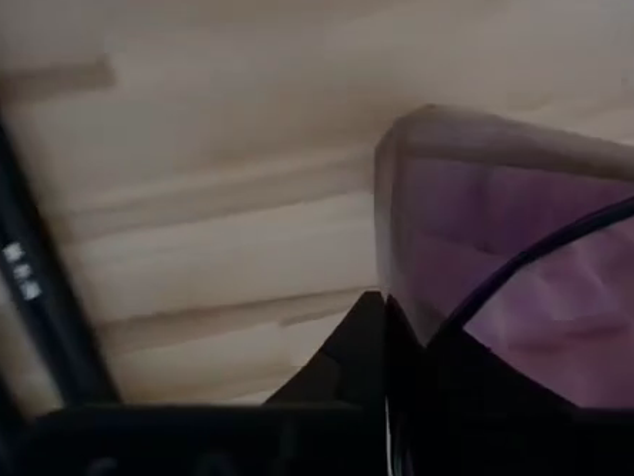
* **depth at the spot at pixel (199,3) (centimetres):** 22.1
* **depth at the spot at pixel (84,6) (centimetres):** 21.9
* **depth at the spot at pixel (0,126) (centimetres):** 23.0
